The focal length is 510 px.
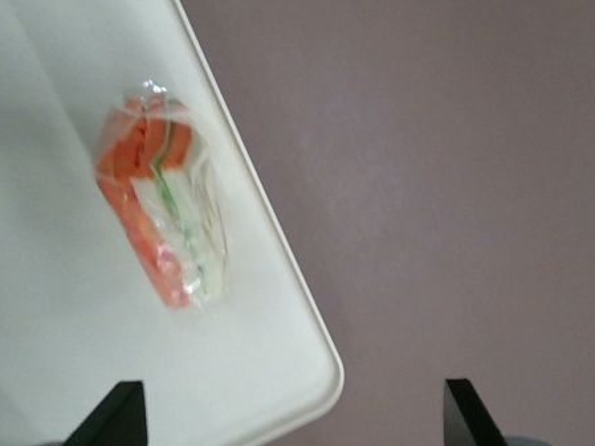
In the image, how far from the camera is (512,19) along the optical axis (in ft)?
1.23

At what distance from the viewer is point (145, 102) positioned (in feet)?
1.16

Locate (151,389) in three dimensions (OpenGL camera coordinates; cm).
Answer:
(-10.8, -12.4, -38.9)

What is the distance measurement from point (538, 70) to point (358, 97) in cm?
14.7

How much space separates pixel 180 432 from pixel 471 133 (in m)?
0.32

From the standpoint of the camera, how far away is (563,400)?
436 mm

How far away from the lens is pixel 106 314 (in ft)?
1.23

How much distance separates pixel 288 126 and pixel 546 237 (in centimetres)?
23.1

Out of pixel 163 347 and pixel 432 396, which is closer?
pixel 163 347

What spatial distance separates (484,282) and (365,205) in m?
0.12

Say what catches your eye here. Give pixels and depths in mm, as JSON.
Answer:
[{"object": "tray", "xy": [9, 90], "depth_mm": 345}, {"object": "sandwich", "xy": [162, 216], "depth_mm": 310}]

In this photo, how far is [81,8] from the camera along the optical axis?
1.117ft

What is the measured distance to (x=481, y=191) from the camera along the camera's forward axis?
39.4cm

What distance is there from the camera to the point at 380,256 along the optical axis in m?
0.39

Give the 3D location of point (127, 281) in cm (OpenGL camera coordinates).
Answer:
(-12.0, -4.1, -37.4)

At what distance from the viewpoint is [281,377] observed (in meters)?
0.40

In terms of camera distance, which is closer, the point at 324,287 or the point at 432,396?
the point at 324,287

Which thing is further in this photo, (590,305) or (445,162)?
(590,305)
